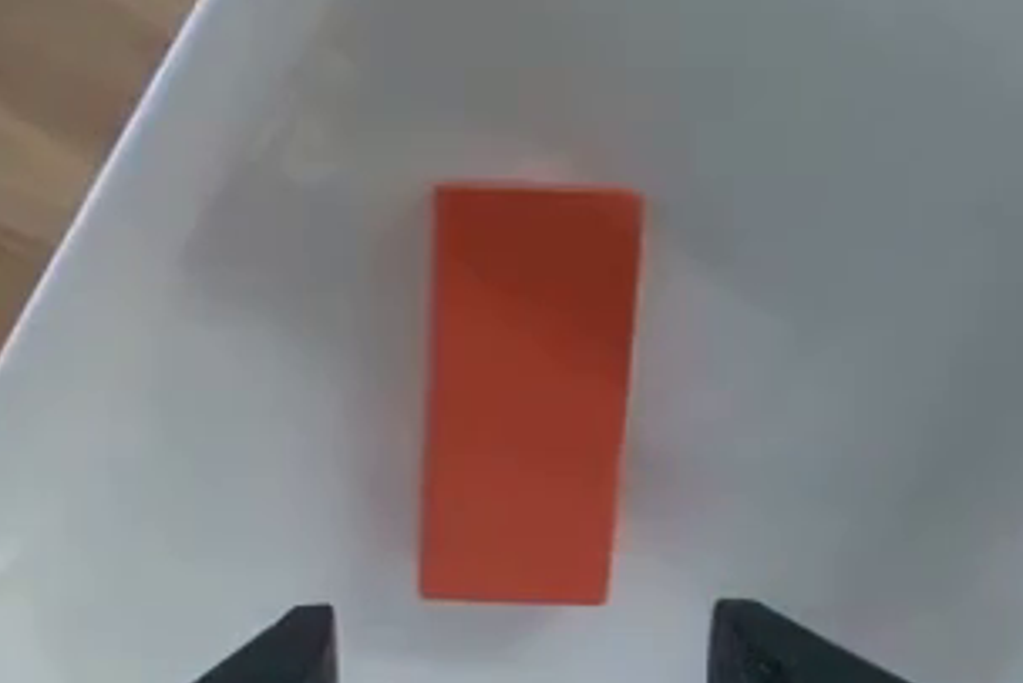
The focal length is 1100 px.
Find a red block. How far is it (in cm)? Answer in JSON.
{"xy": [530, 395], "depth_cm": 15.7}
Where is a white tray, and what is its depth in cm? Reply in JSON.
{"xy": [950, 294], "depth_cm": 16.9}
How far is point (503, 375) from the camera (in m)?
0.156
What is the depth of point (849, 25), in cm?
15.8
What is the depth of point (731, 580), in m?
0.185
